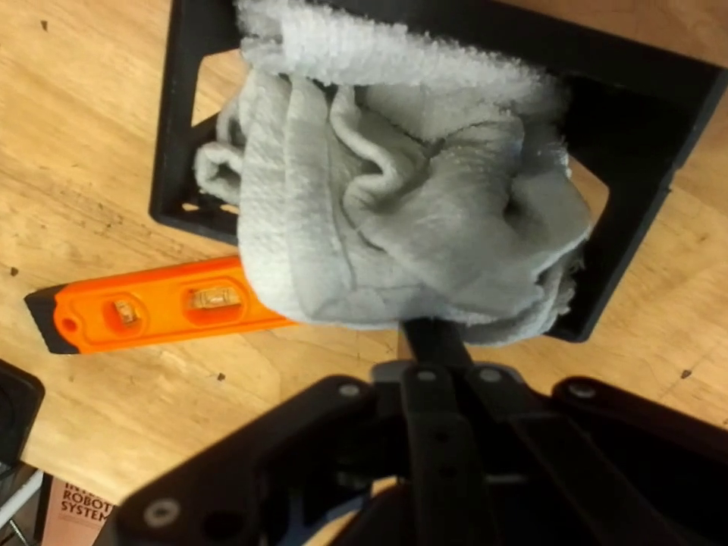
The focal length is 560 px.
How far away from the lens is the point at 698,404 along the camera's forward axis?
33.1cm

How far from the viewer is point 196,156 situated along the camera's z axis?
168 millimetres

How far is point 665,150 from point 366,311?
8.6 centimetres

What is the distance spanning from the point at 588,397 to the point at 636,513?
4.3cm

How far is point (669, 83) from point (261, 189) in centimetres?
10.2

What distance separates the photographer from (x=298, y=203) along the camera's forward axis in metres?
0.147

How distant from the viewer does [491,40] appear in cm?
13.3

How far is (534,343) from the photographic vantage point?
32.1cm

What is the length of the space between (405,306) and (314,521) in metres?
0.061

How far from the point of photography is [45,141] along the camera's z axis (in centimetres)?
28.6

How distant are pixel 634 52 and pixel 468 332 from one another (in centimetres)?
7.9

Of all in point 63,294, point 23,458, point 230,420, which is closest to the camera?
point 63,294

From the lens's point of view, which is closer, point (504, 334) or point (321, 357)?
point (504, 334)

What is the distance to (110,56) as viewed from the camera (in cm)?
26.7

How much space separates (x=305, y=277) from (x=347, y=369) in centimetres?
19.6

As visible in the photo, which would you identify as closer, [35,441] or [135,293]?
[135,293]

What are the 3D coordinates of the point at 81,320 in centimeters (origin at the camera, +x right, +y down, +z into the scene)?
(-16.4, 2.7, 31.2)

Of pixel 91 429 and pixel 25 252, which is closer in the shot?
pixel 25 252

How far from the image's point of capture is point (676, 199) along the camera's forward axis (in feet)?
0.927

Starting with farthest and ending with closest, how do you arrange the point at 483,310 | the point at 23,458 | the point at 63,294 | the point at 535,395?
the point at 23,458 > the point at 63,294 > the point at 483,310 > the point at 535,395

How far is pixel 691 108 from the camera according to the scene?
0.137 metres

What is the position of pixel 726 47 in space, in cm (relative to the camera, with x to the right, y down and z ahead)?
(15.6, -9.8, 25.3)

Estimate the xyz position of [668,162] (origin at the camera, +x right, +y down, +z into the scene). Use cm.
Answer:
(7.6, -2.8, 14.6)
